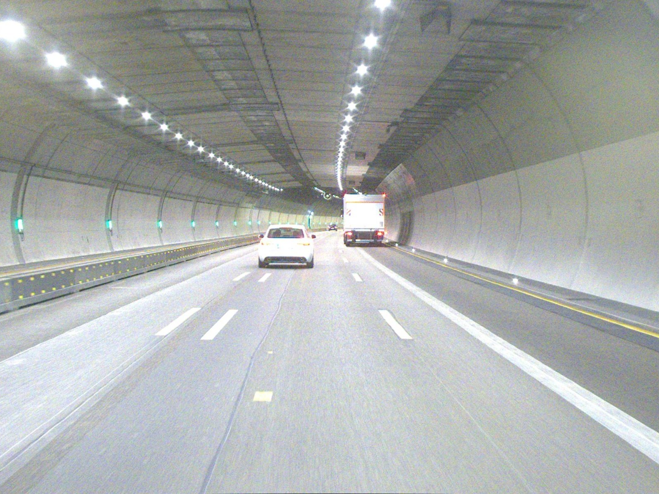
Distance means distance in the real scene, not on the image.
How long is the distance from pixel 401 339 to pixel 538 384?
16.1ft

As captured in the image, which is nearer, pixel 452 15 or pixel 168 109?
pixel 452 15

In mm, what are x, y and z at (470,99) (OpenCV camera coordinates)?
(3985, -4159, 39970)

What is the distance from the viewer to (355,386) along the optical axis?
42.7 ft

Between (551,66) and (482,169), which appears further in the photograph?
(482,169)

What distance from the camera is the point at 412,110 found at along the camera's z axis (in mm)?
45991

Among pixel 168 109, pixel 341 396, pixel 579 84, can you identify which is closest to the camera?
pixel 341 396

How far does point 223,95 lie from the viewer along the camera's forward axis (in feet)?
138

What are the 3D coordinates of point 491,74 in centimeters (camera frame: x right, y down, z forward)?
(384, -408, 3356)

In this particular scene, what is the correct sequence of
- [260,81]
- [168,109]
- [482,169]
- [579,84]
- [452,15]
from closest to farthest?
1. [452,15]
2. [579,84]
3. [260,81]
4. [168,109]
5. [482,169]

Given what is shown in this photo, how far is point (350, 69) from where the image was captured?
3430 cm

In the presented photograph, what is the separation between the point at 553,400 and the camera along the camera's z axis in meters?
12.3

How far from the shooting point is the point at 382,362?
15460mm

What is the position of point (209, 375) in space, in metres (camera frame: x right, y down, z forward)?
(-1.19, 1.27, 14.02)

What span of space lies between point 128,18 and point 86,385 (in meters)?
13.6

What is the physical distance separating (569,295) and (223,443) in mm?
19459

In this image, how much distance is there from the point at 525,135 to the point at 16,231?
16.9m

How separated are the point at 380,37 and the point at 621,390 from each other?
14.8 meters

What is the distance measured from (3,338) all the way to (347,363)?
5174 mm

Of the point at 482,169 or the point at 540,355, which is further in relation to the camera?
the point at 482,169

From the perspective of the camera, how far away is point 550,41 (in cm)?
2723

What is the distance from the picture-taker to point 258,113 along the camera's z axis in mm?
49276

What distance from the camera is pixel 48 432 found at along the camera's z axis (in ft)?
32.7
